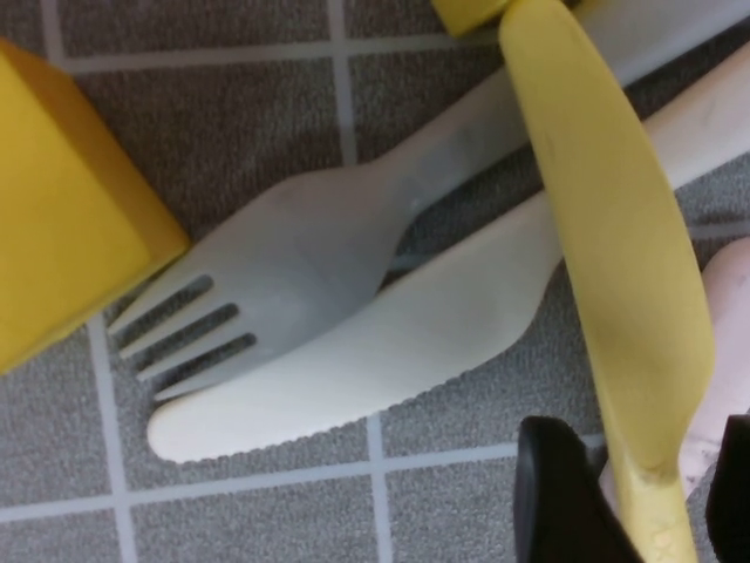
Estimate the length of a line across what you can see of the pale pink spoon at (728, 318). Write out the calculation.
Actual size ≈ 4.8 cm
Opposite edges: (710, 465), (738, 240)
Apparent size = sqrt((738 - 710)^2 + (465 - 240)^2) = 227 px
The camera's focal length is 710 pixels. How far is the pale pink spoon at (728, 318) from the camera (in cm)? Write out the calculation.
Depth = focal length * actual size / apparent size = 710 * 4.8 / 227 = 15.0 cm
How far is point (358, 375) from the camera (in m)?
0.143
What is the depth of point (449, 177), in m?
0.138
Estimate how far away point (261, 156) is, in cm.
13.8
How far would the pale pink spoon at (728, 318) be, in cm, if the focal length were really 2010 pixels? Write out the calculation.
Depth = focal length * actual size / apparent size = 2010 * 4.8 / 227 = 42.5 cm
